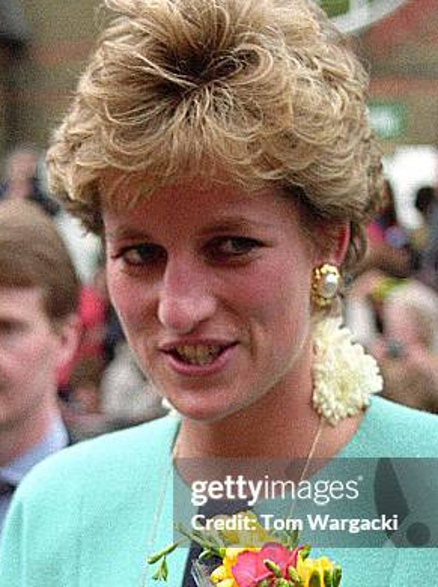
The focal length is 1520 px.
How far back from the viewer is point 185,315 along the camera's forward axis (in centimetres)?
208

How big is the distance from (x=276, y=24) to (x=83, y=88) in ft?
0.97

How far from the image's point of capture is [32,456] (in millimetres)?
3439

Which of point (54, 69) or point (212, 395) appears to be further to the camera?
point (54, 69)

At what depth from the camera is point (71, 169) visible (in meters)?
2.22

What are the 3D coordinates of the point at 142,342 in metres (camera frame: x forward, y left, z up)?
(2.17, 0.11, -0.07)

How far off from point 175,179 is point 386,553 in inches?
23.7

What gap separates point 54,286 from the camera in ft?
11.5

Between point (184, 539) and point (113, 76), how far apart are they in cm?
65

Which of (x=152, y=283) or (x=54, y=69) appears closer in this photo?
(x=152, y=283)

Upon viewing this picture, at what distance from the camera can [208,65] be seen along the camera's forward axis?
2.10 m

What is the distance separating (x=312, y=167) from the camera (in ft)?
7.04

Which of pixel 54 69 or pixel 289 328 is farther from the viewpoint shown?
pixel 54 69

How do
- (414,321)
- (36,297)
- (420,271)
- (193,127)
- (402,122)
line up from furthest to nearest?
(402,122), (420,271), (414,321), (36,297), (193,127)

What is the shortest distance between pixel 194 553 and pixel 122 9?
0.80m

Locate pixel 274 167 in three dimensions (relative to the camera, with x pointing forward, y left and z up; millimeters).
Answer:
(2102, -76, 172)

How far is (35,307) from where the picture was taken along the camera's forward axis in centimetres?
347

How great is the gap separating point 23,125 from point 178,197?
19.5 meters

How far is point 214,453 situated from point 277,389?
147mm

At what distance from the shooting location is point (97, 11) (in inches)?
96.9

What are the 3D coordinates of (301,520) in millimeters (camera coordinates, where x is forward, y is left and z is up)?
(2057, -112, -307)

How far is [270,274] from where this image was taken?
213 centimetres

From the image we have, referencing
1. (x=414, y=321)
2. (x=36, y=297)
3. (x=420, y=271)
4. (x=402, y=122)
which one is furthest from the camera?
(x=402, y=122)
